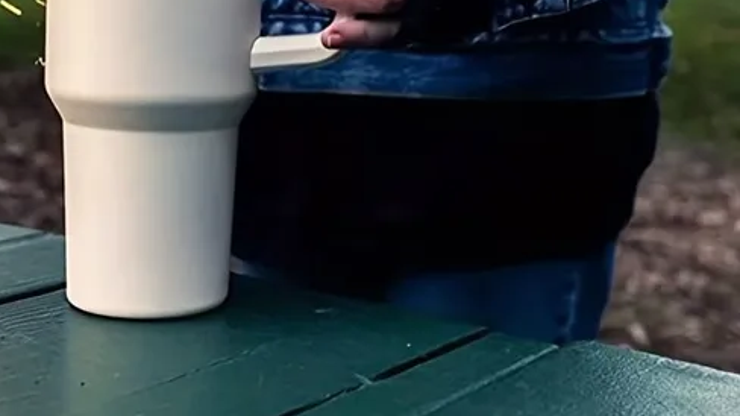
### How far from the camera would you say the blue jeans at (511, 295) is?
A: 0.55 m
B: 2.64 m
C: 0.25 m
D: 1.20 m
D

